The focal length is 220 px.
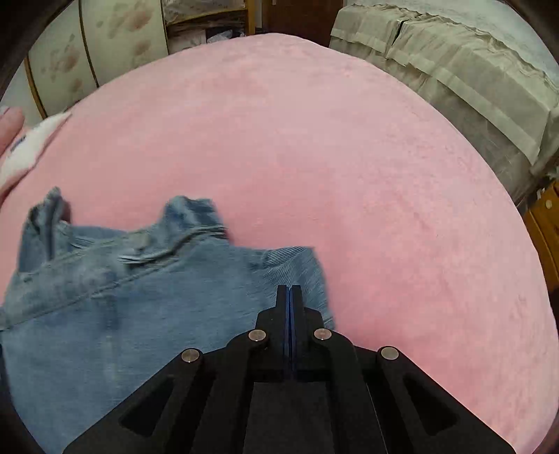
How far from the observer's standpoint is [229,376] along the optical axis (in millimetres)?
54

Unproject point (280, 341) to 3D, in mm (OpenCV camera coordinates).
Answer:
(-1, 40, 74)

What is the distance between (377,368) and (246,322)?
74mm

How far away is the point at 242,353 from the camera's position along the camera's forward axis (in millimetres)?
65

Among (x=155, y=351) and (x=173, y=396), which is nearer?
(x=173, y=396)

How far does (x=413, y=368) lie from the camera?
5.3 cm

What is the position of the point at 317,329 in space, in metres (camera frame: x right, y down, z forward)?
(0.013, 0.038, 0.079)

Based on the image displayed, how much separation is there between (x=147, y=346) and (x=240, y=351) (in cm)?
8.0

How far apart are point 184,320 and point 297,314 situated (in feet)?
0.223

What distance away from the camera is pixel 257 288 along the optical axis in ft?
0.399

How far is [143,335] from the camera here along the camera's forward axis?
101mm

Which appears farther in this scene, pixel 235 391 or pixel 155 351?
pixel 155 351

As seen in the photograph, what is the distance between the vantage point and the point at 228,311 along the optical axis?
0.113 meters

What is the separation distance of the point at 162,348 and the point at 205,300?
42 mm

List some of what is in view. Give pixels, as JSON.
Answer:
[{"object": "flowered panel", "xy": [115, 38]}, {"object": "pink bed cover", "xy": [314, 139]}]

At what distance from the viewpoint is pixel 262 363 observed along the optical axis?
65 mm

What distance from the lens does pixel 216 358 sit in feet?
0.216
